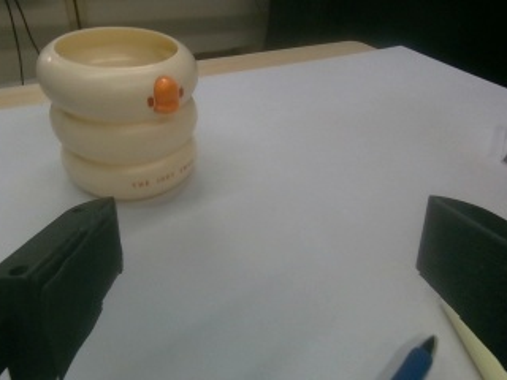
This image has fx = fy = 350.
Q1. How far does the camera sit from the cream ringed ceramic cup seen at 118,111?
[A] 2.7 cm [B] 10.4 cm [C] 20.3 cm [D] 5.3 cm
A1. C

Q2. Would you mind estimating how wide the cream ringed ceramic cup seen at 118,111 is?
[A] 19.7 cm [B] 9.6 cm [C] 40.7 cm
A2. B

